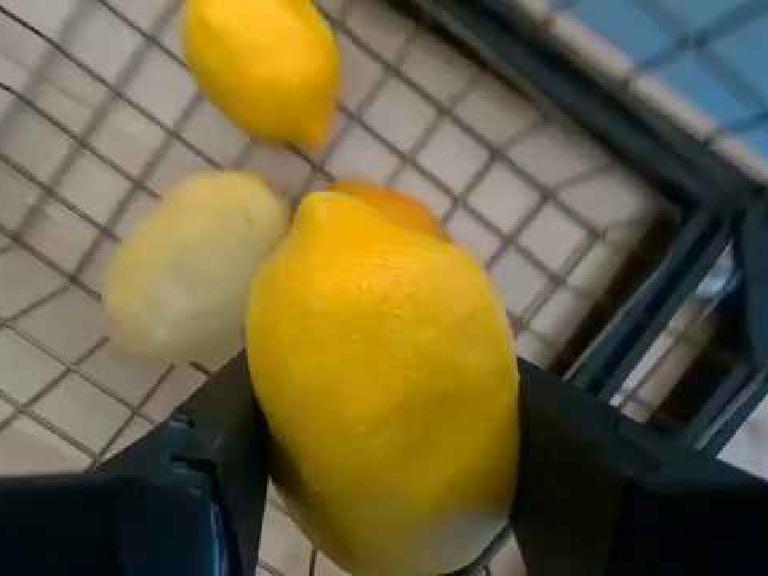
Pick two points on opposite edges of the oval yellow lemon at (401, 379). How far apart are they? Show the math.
True span ≈ 4.3 cm
Opposite edges: (252, 379), (519, 379)
Span in pixels = 519 - 252 = 267 px
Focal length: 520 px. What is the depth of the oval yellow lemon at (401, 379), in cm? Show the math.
Depth = focal length · true span / span in pixels = 520 · 4.3 / 267 = 8.4 cm
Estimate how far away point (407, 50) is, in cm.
21.2
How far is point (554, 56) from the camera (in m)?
0.195
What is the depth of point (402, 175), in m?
0.219
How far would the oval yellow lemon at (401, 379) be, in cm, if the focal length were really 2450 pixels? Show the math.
Depth = focal length · true span / span in pixels = 2450 · 4.3 / 267 = 39.5 cm
